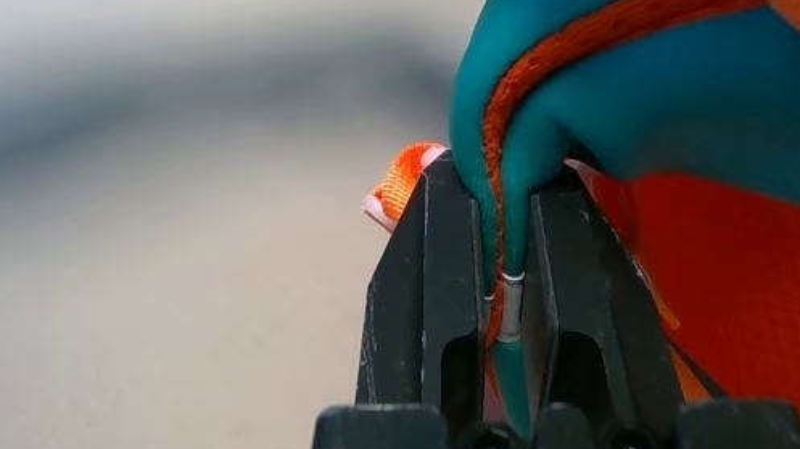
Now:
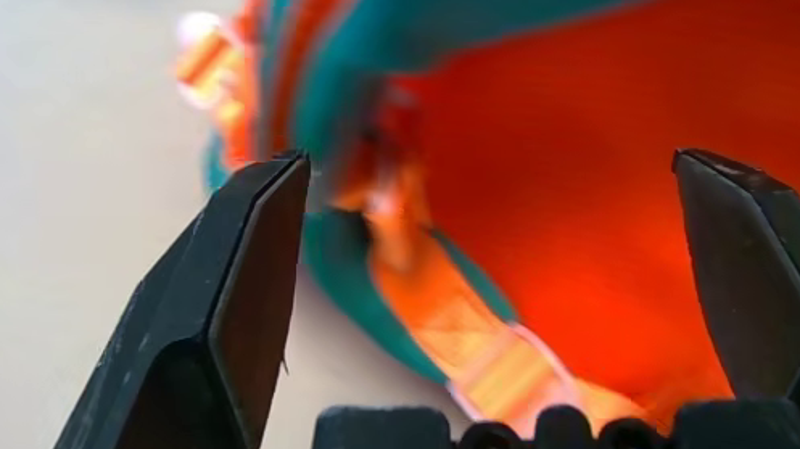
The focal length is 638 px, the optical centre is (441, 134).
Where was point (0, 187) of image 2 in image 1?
[173, 312]
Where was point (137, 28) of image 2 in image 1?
[326, 145]
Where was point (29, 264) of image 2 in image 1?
[191, 414]
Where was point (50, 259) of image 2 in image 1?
[213, 411]
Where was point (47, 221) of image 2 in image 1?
[215, 361]
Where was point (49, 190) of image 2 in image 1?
[220, 323]
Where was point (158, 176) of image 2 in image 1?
[335, 322]
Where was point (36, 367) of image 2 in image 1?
out of view
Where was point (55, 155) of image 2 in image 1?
[231, 281]
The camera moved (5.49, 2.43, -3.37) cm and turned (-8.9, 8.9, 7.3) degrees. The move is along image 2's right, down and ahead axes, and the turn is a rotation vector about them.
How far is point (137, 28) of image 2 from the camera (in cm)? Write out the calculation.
Match in image 1: (326, 145)
Lens distortion: small
Corrected for the turn = (326, 145) rotated by (8.9, -8.9, -7.3) degrees = (215, 66)
Parallax in x = 215 - 137 = 78 px
Pixels from centre = 215 - 441 = -226 px
Depth = (focal length * move right - pixels from centre * move ahead) / parallax = (638 * 5.49 - (-226) * (-3.37)) / 78 = (3502.62 - 761.62) / 78 = 2741 / 78 = 35.1 cm
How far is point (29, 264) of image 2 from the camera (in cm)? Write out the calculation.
Match in image 1: (191, 414)
Lens distortion: small
Corrected for the turn = (191, 414) rotated by (8.9, -8.9, -7.3) degrees = (121, 353)
Parallax in x = 121 - 29 = 92 px
Pixels from centre = 121 - 441 = -320 px
Depth = (focal length * move right - pixels from centre * move ahead) / parallax = (638 * 5.49 - (-320) * (-3.37)) / 92 = (3502.62 - 1078.4) / 92 = 2424.22 / 92 = 26.4 cm
